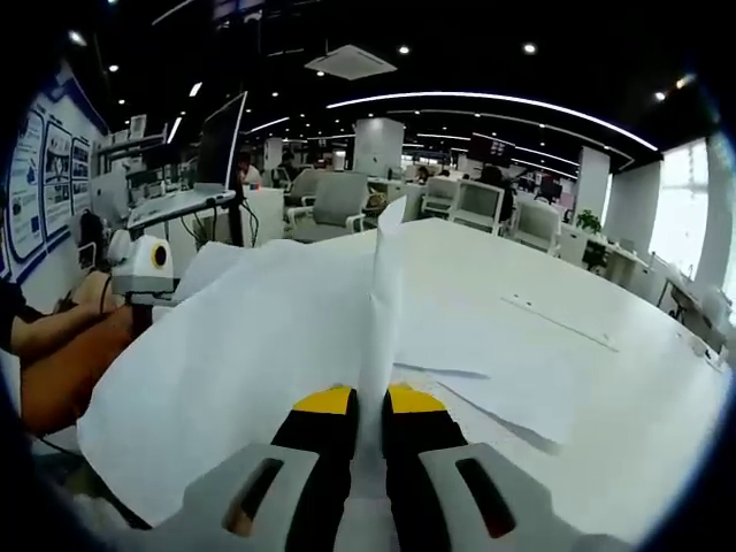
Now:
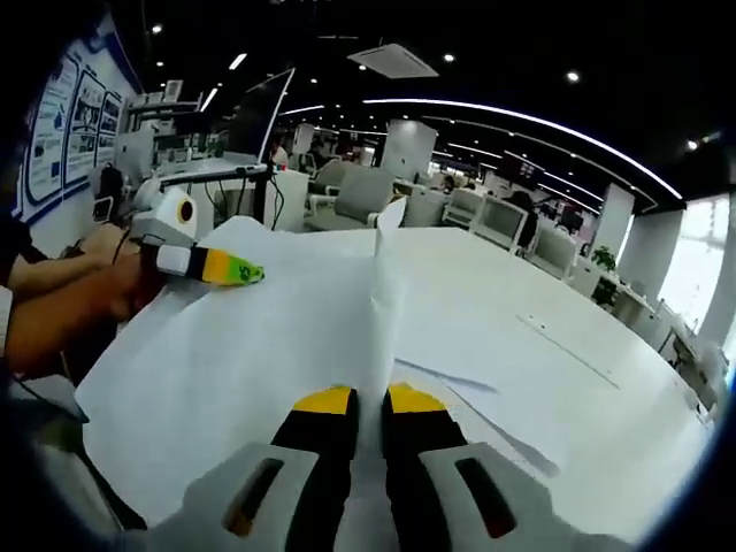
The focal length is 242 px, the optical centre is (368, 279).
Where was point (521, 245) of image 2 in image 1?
[502, 223]
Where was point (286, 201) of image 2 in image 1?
[262, 221]
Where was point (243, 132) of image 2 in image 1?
[208, 161]
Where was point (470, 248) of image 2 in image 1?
[454, 236]
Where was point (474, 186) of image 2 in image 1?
[448, 173]
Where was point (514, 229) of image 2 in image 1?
[493, 208]
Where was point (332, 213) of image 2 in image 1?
[312, 222]
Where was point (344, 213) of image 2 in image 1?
[323, 221]
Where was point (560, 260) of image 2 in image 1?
[544, 231]
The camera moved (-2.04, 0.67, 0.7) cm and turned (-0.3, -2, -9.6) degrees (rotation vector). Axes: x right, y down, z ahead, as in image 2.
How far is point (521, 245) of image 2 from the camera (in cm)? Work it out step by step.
Match in image 1: (502, 223)
Lens distortion: too large to triangulate
Depth by eye ≈ 197.6 cm
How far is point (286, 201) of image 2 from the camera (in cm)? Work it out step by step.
Match in image 1: (262, 221)
Lens distortion: too large to triangulate
Depth by eye ≈ 183.4 cm
